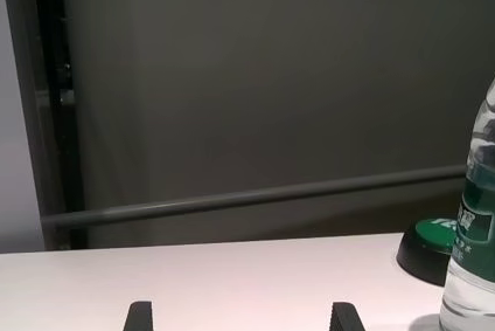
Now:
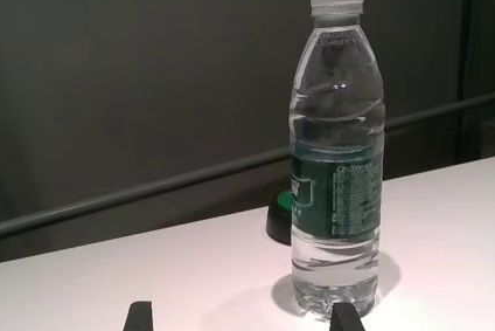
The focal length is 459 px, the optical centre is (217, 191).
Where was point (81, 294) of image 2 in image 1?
[195, 295]
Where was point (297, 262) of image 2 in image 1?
[450, 304]
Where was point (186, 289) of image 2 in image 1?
[308, 310]
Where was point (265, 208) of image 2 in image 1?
[398, 235]
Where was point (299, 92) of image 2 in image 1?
[492, 110]
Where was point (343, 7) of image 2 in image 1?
out of view
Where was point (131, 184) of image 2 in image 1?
[236, 188]
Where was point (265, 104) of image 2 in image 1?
[387, 123]
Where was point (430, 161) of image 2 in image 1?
out of view
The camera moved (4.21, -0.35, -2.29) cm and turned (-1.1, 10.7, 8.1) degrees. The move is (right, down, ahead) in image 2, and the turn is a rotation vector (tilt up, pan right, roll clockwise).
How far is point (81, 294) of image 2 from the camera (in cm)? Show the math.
Match in image 1: (195, 295)
Lens distortion: small
Corrected for the turn = (195, 295) rotated by (1.1, -10.7, -8.1) degrees = (123, 296)
Shift in x = 123 − 81 = 42 px
Pixels from centre = 123 − 217 = -94 px
Depth = (focal length × move right − pixels from centre × move ahead) ÷ shift = (459 × 4.21 − (-94) × (-2.29)) ÷ 42 = (1932.39 − 215.26) ÷ 42 = 1717.13 ÷ 42 = 40.9 cm
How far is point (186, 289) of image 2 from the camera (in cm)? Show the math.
Match in image 1: (308, 310)
Lens distortion: small
Corrected for the turn = (308, 310) rotated by (1.1, -10.7, -8.1) degrees = (236, 290)
Shift in x = 236 − 186 = 50 px
Pixels from centre = 236 − 217 = 19 px
Depth = (focal length × move right − pixels from centre × move ahead) ÷ shift = (459 × 4.21 − 19 × (-2.29)) ÷ 50 = (1932.39 − (-43.51)) ÷ 50 = 1975.9 ÷ 50 = 39.5 cm
